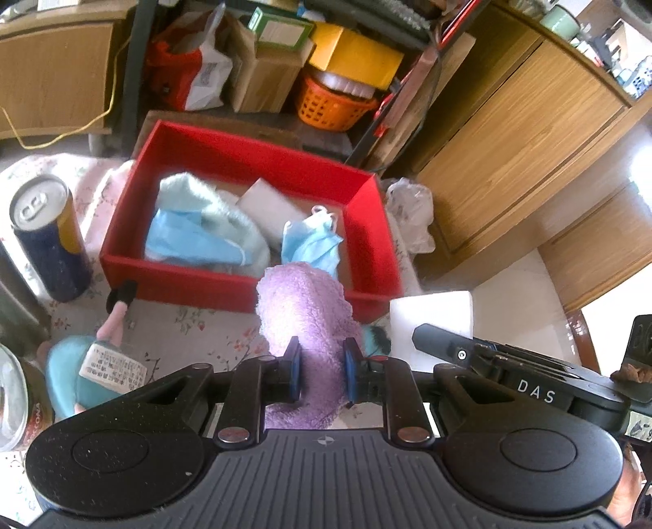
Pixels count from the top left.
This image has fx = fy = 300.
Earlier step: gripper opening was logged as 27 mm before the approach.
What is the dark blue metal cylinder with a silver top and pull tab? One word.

can

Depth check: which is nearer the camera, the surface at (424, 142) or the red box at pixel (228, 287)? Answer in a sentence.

The closer one is the red box at pixel (228, 287).

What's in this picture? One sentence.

A black gripper is at a fluffy purple item on a patterned tabletop, with an open tray of cloths behind it and a can, a jar and wooden cabinets around.

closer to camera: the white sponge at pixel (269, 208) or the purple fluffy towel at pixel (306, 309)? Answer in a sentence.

The purple fluffy towel is in front.

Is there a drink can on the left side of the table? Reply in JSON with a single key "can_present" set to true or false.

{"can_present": true}

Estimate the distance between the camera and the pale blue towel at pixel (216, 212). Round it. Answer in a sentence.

Its depth is about 11 inches.

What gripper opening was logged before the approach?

27 mm

